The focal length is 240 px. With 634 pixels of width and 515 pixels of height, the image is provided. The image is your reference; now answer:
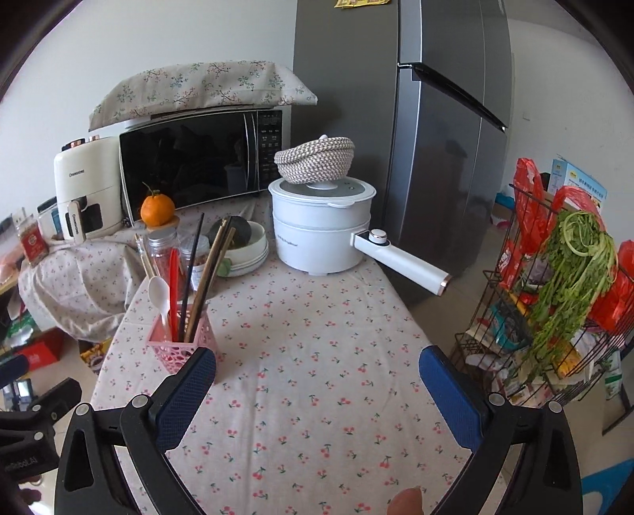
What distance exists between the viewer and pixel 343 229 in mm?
471

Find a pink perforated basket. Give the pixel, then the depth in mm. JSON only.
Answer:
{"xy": [180, 351], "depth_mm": 259}

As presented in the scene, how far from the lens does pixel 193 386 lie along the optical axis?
0.268 ft

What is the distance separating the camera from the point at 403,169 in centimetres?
52.7

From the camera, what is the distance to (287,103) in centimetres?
52.0

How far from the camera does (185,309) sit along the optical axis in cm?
27.0

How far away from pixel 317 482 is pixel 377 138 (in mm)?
709

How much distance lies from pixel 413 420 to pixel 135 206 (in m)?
0.726

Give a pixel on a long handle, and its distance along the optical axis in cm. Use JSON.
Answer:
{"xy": [404, 266], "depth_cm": 41.4}

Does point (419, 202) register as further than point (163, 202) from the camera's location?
Yes

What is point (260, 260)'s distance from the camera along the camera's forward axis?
526 mm

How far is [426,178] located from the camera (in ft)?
1.821

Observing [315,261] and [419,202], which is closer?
[315,261]

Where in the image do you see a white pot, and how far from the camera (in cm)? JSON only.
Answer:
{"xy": [321, 234], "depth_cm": 46.8}

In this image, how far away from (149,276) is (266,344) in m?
0.212

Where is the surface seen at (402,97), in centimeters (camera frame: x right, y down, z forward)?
(20.0, -43.1, 43.9)

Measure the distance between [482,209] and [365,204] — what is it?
799 mm

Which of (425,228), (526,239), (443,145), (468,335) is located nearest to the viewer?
(526,239)

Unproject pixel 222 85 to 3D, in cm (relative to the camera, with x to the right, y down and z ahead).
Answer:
(-23.5, -46.9, 42.0)

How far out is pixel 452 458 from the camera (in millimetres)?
215
